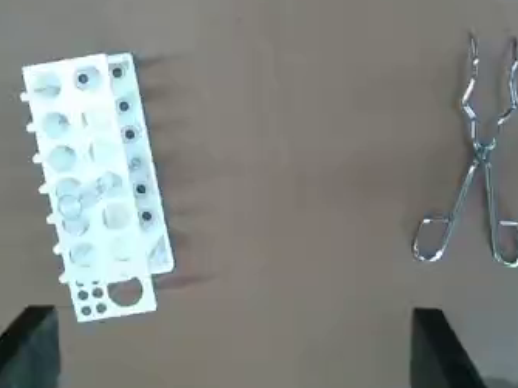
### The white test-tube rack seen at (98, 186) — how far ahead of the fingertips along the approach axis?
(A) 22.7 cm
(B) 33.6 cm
B

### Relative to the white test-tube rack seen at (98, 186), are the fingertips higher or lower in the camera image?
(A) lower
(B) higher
A

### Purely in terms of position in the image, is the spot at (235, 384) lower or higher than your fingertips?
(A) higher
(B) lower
B

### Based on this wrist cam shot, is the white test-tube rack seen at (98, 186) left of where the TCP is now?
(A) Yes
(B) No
A

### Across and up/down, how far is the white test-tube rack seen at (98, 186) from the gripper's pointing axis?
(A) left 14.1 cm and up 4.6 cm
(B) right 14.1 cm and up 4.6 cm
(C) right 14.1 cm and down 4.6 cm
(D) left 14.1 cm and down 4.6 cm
D

